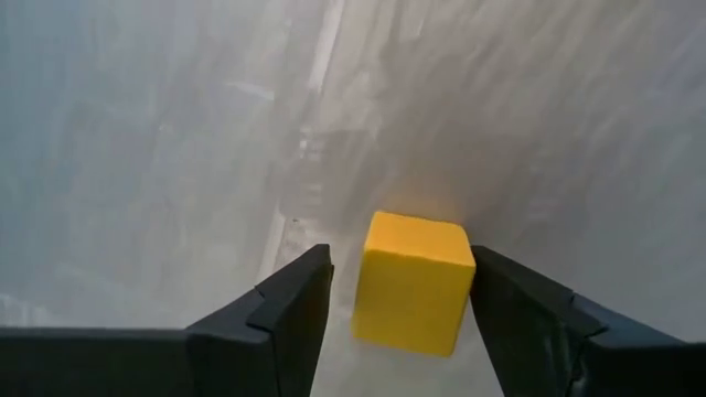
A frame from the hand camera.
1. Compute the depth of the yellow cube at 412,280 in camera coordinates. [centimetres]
The camera is 9.2 centimetres from the yellow cube at 412,280.
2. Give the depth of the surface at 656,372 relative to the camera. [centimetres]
Around 4.3 centimetres.
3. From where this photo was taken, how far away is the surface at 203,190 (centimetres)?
The camera is 12.9 centimetres from the surface at 203,190.
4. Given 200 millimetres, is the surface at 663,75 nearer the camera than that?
Yes.
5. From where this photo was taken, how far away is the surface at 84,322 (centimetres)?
The depth is 15.6 centimetres.
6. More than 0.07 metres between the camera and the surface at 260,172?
Yes.
